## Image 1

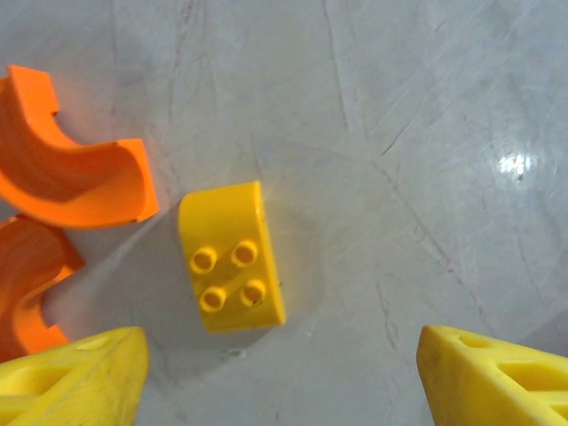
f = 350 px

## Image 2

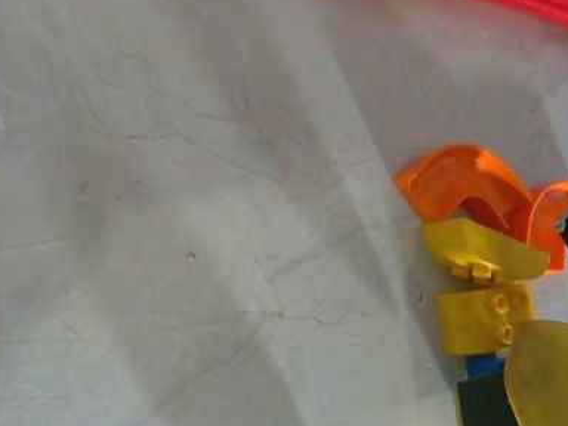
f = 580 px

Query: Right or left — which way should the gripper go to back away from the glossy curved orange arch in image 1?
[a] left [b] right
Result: b
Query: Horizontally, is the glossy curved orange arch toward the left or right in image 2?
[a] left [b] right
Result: b
